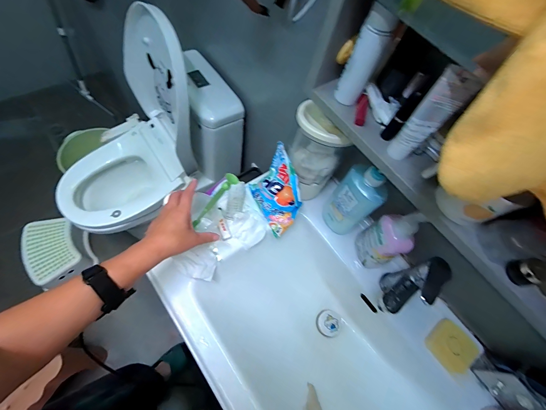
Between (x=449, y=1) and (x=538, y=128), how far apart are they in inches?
4.90

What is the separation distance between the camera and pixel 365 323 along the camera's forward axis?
2.205 ft

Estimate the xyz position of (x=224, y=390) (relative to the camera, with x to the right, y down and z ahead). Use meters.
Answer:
(-0.089, 0.340, 0.478)

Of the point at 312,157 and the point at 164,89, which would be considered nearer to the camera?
the point at 312,157

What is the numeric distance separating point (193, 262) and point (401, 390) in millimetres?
533

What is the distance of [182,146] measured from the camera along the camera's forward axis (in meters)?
0.834

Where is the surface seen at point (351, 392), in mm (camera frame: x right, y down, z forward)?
(186, 444, 620)

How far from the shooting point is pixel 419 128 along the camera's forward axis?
0.334 metres

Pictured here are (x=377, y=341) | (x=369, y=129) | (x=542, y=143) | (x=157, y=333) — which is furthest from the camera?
(x=157, y=333)

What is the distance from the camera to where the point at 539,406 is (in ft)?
1.475

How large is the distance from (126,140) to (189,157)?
0.278 m

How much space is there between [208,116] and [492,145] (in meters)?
0.776

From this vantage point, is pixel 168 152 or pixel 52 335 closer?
pixel 52 335

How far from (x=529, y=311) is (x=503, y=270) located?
49 mm

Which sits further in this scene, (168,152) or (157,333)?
(157,333)

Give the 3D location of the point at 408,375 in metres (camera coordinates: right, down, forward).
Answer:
(0.302, 0.381, 0.582)

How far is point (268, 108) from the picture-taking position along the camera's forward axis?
923mm

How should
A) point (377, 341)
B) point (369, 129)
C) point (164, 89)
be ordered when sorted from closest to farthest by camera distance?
point (369, 129) < point (377, 341) < point (164, 89)

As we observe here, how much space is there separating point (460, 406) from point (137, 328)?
1.174 meters

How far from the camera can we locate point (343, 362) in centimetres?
66.1

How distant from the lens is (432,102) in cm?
29.7

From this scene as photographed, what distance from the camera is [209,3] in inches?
33.43

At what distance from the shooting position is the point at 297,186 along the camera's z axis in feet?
1.799
